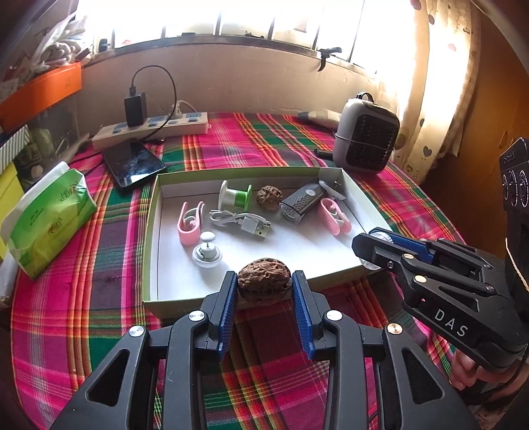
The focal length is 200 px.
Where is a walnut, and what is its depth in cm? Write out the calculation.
Position in the image: (265, 281)
Opposite edges: (238, 281), (291, 281)
Size in the image = 291 − 238 = 53 px
True size ≈ 3.0 cm
Depth = focal length × true size / size in the image = 200 × 3.0 / 53 = 11.3 cm
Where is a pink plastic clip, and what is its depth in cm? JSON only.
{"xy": [335, 220], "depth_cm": 21.6}
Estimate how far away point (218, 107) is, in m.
0.481
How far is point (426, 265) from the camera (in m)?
0.088
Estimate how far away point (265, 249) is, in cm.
19.7
